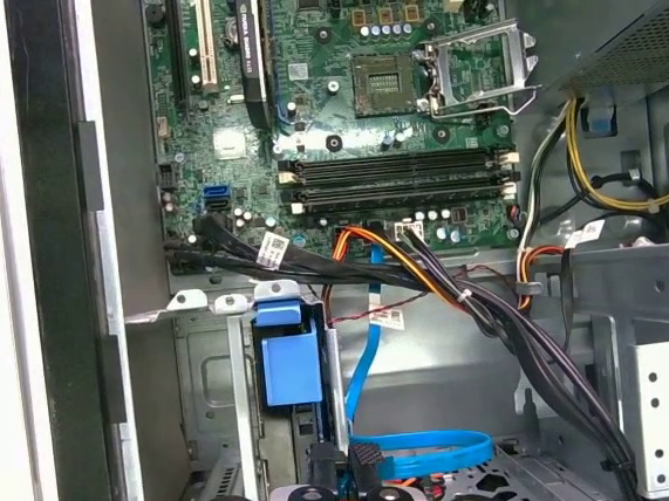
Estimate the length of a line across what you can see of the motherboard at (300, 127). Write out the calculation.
Physical span ≈ 24.3 cm
Edge pixels: (156, 127), (511, 127)
Apparent span = 511 - 156 = 355 px
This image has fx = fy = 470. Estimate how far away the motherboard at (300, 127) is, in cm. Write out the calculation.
Depth = focal length · physical span / apparent span = 470 · 24.3 / 355 = 32.2 cm
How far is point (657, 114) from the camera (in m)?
0.330
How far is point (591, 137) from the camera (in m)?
0.335
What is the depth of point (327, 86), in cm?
31.7
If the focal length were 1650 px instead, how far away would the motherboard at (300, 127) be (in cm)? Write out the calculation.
Depth = focal length · physical span / apparent span = 1650 · 24.3 / 355 = 112.9 cm
